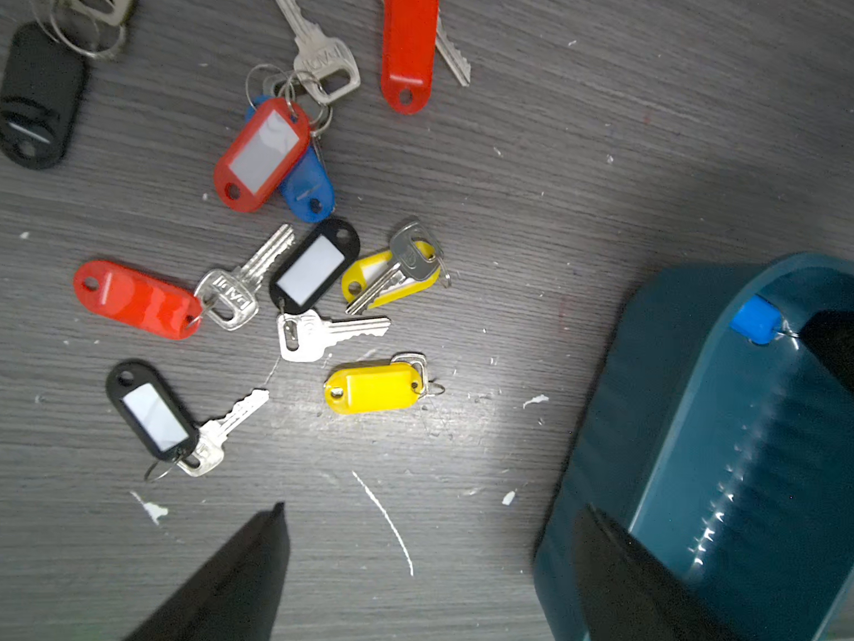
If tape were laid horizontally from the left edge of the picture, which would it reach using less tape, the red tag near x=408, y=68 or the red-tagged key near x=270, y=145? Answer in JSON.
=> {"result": "the red-tagged key"}
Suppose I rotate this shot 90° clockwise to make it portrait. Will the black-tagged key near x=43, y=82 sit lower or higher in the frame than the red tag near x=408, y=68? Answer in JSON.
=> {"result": "higher"}
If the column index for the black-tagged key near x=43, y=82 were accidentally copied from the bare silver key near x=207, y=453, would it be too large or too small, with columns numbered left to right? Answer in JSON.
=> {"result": "too large"}
